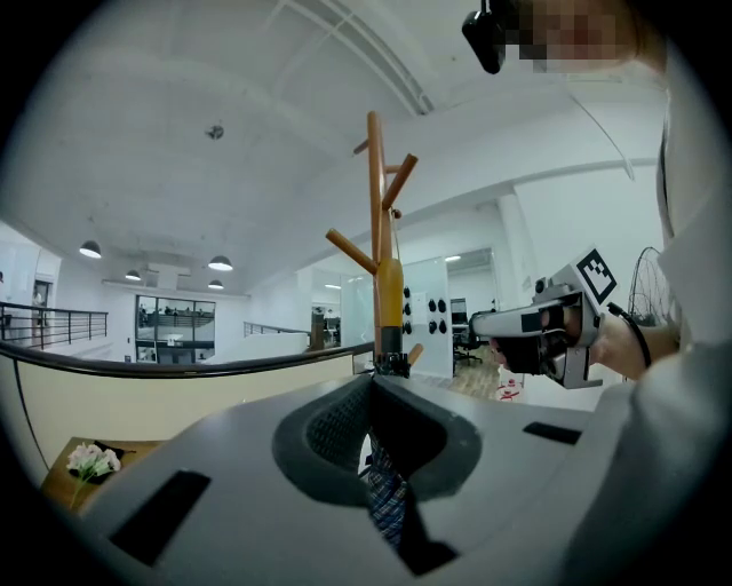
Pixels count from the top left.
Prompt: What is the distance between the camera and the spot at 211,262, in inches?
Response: The camera is 112.1 inches from the spot at 211,262.

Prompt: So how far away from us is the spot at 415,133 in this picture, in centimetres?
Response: The camera is 151.9 centimetres from the spot at 415,133.

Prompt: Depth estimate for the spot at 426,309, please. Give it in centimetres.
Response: Roughly 340.7 centimetres from the viewpoint.

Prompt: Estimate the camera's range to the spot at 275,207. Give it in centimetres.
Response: Around 334.8 centimetres.

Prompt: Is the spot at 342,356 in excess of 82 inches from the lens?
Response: no

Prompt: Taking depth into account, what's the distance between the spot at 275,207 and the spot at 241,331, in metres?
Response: That's roughly 5.500 metres.

